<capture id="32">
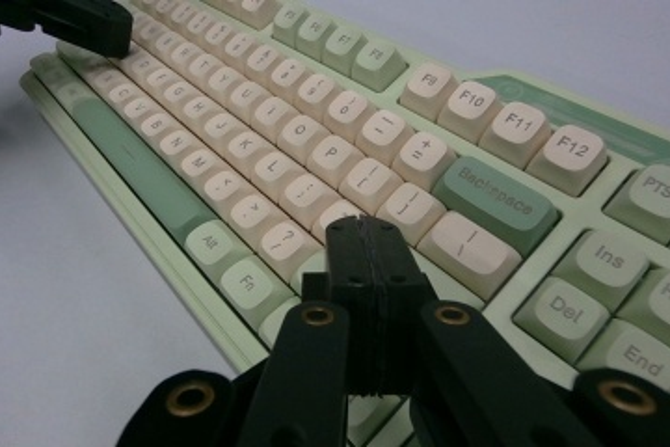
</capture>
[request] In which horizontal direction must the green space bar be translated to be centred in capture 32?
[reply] right
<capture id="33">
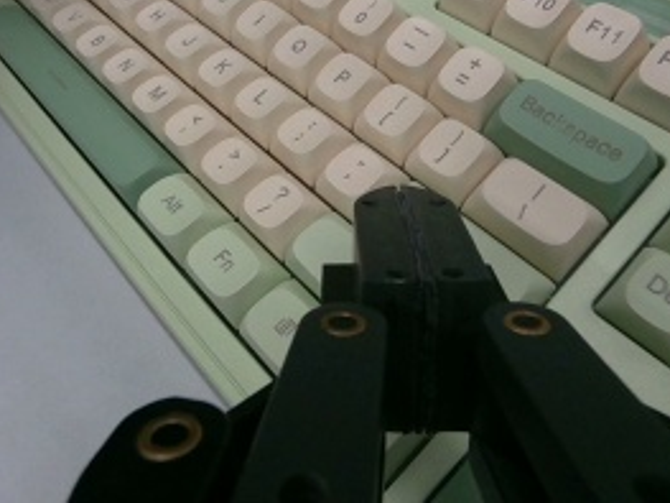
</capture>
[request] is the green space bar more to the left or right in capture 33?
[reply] left
